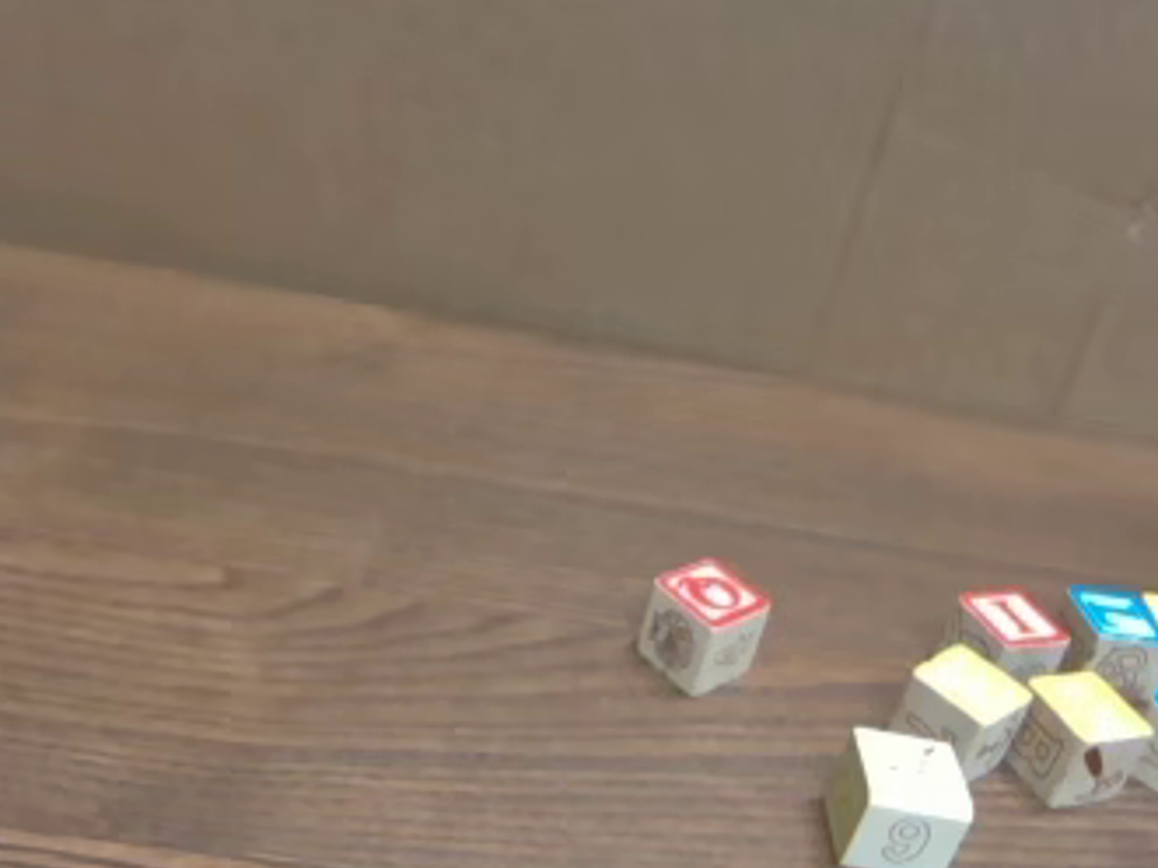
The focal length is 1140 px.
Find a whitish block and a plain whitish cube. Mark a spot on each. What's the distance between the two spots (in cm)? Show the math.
Whitish block: pixel (897, 799), depth ≈ 31.5 cm
Plain whitish cube: pixel (967, 701), depth ≈ 35.8 cm
Offset in the image plane ≈ 4.0 cm
Depth offset = 35.8 - 31.5 = 4.3 cm
Straight-line distance = √(offset in the image plane² + depth offset²) = √(4.0² + 4.3²) = 5.9 cm
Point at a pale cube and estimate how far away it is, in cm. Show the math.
Position in the image: (1082, 736)
Opposite edges: (1033, 701), (1122, 790)
Span in the image = √((1122 - 1033)² + (790 - 701)²) = 126 px
True span ≈ 4.2 cm
Distance = focal length × true span / span in the image = 1140 × 4.2 / 126 = 38.0 cm
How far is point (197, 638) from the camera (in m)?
0.362
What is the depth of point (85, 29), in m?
0.543
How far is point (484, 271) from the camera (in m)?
0.601
